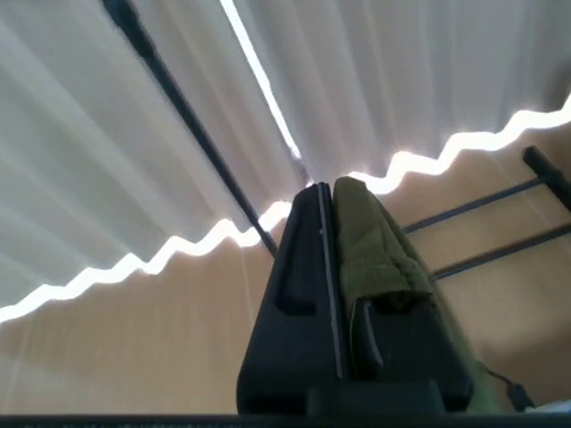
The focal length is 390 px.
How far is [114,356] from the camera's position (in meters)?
1.166

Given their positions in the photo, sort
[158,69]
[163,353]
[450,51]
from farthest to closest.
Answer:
[163,353], [450,51], [158,69]

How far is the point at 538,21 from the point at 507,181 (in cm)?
38.7

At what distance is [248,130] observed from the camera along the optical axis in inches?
38.93

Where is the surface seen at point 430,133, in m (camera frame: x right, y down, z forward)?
(0.396, -0.221, 1.057)

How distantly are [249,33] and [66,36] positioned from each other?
1.137 ft

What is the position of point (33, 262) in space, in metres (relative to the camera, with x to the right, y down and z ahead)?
(-0.773, 0.148, 1.225)

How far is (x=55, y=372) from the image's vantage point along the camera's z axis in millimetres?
1204

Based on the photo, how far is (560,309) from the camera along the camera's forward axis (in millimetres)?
806

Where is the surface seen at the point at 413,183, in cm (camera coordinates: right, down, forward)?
(37.3, -8.9, 112.9)

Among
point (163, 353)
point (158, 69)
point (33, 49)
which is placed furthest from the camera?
point (163, 353)

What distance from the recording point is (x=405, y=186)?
1.134 meters

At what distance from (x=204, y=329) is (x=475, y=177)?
87.2 cm

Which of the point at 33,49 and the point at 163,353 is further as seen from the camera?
the point at 163,353

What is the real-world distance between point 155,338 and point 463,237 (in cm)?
90.4

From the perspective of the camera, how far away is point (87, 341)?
48.33 inches

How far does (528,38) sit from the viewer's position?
2.944ft

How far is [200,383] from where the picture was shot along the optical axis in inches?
40.52

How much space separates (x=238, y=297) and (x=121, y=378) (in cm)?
39.7

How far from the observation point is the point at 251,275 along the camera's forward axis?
1158mm

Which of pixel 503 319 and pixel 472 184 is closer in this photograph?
pixel 503 319

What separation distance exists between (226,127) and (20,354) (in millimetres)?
1023

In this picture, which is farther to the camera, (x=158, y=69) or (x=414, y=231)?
(x=414, y=231)
